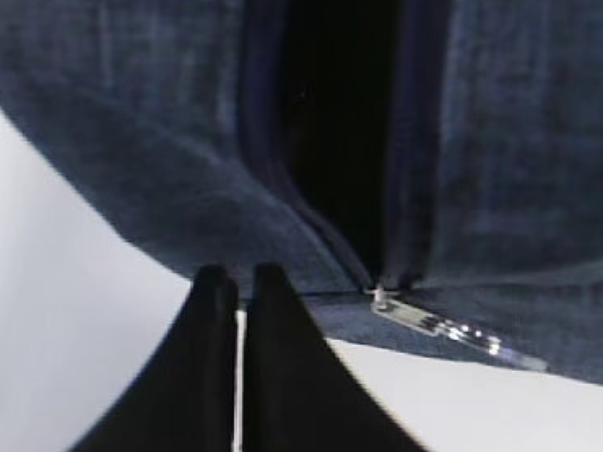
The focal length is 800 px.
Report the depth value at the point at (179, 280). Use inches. Approximately 11.8 in.
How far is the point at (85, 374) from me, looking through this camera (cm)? It's about 30.4 cm away.
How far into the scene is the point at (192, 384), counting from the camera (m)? Depth: 0.088 m.
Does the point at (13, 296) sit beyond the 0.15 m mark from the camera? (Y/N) Y
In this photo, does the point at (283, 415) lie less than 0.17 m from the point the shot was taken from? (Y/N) Y
